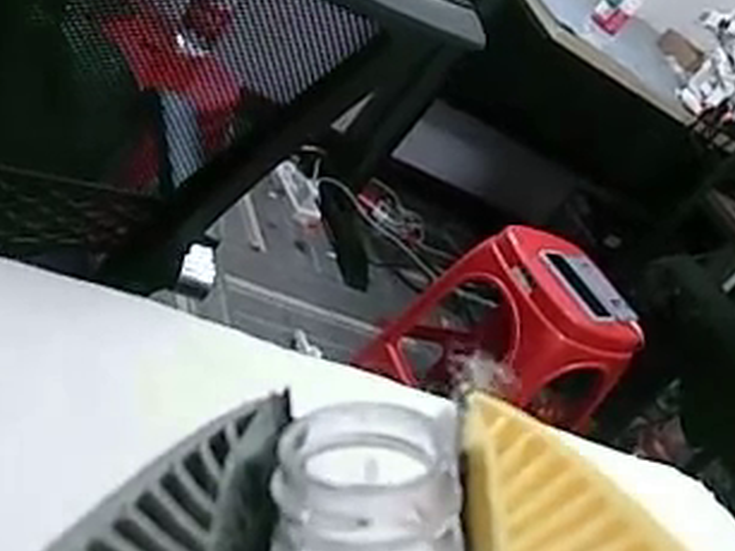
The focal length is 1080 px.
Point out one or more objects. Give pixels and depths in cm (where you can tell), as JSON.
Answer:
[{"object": "black mesh chair", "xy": [1, 20]}, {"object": "red stool", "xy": [518, 307], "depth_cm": 180.5}]

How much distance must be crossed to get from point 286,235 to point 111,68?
1.537m

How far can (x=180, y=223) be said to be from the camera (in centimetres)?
79.1

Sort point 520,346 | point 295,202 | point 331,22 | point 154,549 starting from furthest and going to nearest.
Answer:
point 295,202, point 520,346, point 331,22, point 154,549

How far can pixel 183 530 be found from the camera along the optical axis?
0.340ft

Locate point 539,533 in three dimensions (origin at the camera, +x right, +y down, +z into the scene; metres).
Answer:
(0.016, 0.024, 0.105)

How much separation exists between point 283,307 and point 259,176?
4.190 feet

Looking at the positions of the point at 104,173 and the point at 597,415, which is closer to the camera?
the point at 104,173

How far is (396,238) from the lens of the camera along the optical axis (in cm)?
250.6

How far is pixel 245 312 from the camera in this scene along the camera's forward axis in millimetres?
1948

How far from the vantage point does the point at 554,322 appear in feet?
5.755

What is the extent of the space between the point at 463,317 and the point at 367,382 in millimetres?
1313

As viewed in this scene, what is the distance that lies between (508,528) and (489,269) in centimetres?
176.7

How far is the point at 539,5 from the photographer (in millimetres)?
1984

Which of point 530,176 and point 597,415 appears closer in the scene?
point 597,415

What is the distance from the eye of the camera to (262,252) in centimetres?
211.7

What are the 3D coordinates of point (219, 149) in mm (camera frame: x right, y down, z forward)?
(-102, -86, 741)

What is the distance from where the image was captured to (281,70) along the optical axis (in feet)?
2.208
